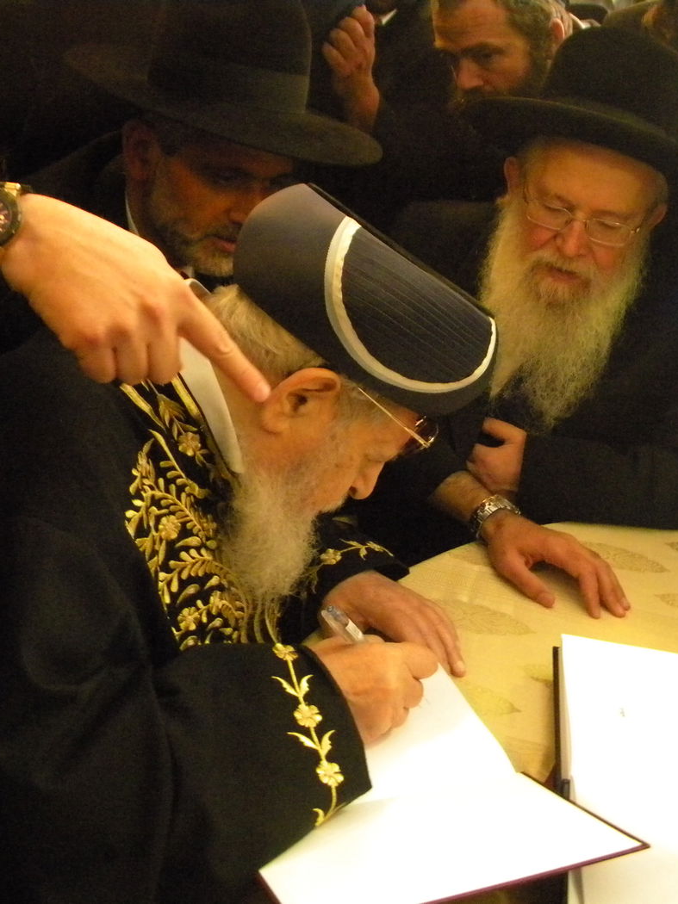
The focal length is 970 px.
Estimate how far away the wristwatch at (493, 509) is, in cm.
112.0
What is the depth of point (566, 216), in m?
1.131
